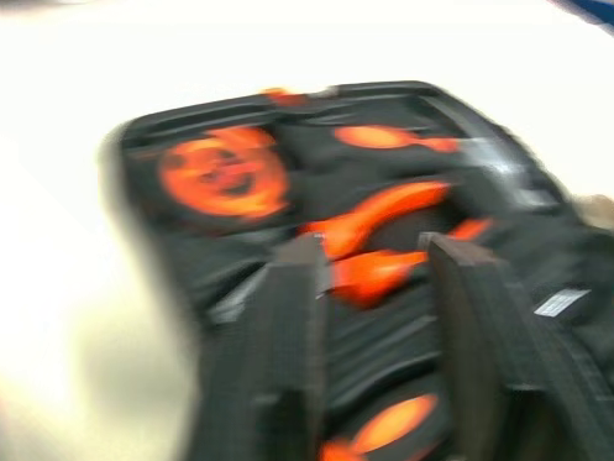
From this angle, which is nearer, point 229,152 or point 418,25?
point 229,152

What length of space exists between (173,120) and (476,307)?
7.24 inches

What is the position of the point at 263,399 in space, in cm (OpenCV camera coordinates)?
(-0.5, 2.1, 6.0)

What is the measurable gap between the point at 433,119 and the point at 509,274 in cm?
19.7

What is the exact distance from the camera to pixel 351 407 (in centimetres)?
11.7

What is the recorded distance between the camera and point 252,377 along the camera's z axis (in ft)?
0.20

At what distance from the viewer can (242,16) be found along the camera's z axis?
1.337ft

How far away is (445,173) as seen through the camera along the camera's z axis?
0.21m

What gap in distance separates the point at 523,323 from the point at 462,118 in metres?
0.21

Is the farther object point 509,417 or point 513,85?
point 513,85

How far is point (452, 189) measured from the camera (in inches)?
8.23

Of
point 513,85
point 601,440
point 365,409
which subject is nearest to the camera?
point 601,440

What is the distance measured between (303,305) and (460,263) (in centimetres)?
2.8

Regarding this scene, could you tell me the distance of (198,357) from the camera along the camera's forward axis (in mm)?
145

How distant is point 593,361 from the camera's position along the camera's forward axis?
0.469 feet

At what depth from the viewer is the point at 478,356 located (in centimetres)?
6.8

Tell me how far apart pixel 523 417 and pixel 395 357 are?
0.208ft

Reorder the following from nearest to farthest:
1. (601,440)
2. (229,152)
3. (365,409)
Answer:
(601,440)
(365,409)
(229,152)

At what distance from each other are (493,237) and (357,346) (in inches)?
3.16

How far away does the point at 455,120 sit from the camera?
0.26 m

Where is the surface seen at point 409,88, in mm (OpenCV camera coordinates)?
(60, -83, 280)

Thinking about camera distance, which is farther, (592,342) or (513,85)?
(513,85)

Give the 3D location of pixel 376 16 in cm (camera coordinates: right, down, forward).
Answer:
(6.9, -21.3, 47.8)
